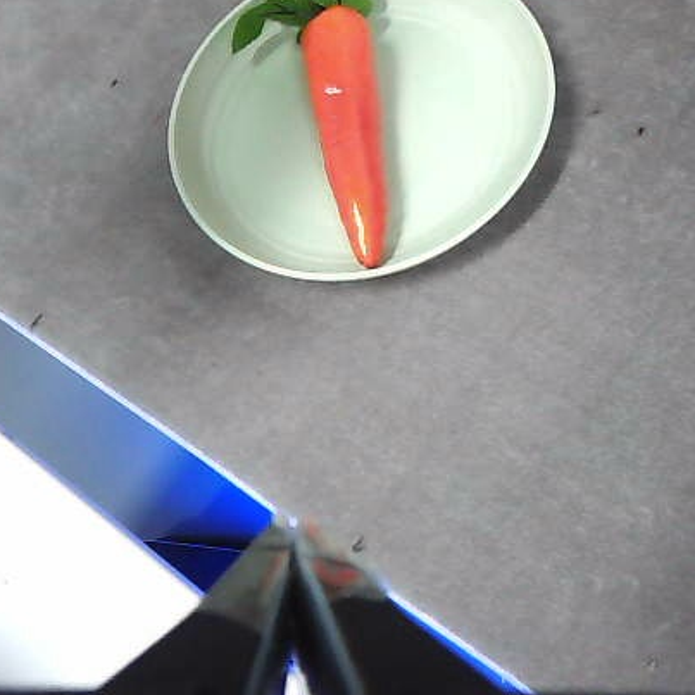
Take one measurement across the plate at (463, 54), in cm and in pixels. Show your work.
Real size ≈ 19.4 cm
Edge pixels: (169, 129), (547, 129)
Size in the image = 547 − 169 = 378 px
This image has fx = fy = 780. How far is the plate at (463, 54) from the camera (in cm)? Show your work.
Depth = focal length × real size / size in the image = 780 × 19.4 / 378 = 40.0 cm
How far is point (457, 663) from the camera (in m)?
0.086
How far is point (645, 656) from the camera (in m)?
0.311
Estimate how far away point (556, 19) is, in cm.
41.5
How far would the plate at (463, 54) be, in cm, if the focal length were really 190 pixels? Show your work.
Depth = focal length × real size / size in the image = 190 × 19.4 / 378 = 9.8 cm
